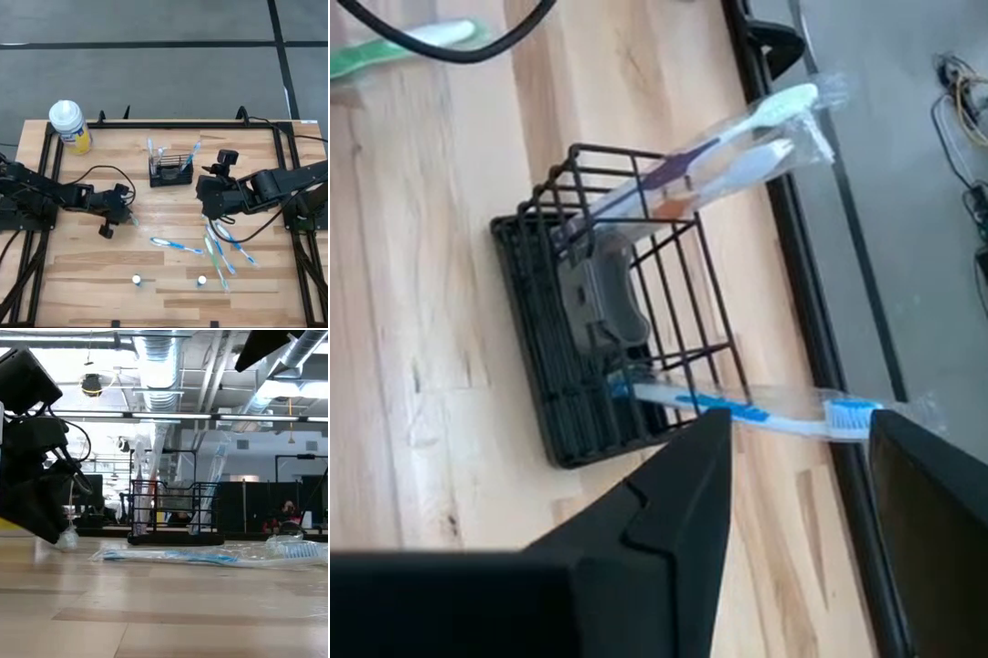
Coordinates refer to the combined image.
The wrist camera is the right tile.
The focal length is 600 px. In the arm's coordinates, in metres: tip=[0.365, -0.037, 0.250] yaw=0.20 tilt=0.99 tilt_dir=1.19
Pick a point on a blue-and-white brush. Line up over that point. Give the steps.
Blue-and-white brush: at (749, 415)
Where the gripper would land: (424, 532)
Gap right in the image ≈ 0.113 m
Gap up in the image ≈ 0.057 m
Image right, in the arm's axes = (cos(yaw), sin(yaw)) = (cos(0.20), sin(0.20)) = (0.980, 0.199)
Image up, in the arm's axes = (-sin(yaw), cos(yaw)) = (-0.199, 0.980)
Move = gap right · image right + gap up · image up = 0.113 · (0.980, 0.199) + 0.057 · (-0.199, 0.980) = (0.099, 0.078) m
New position = tip + move = (0.365, -0.037) + (0.099, 0.078) = (0.464, 0.041) m
Distance to move = √(0.099² + 0.078²) = 0.126 m
Lined up already (within 0.02 m)? 0.126 ≥ 0.02, so no
